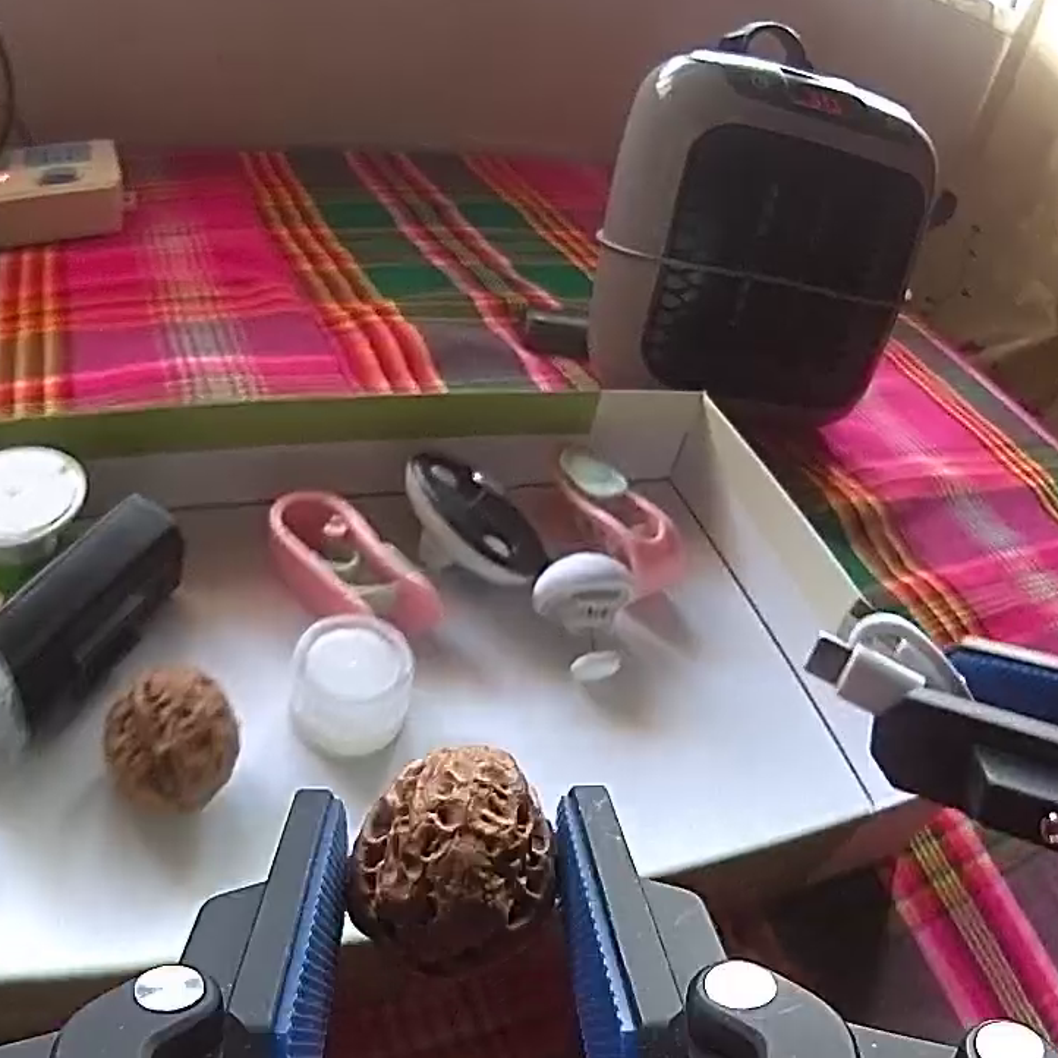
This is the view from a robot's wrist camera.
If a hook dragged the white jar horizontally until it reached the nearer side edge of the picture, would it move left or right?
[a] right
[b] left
[b] left
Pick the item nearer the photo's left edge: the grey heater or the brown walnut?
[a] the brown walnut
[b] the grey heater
[a] the brown walnut
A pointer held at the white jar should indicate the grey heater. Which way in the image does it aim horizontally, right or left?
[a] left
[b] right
[b] right
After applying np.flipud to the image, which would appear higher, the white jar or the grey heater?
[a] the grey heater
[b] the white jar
[b] the white jar
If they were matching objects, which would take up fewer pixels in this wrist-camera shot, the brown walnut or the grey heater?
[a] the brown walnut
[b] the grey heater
[b] the grey heater
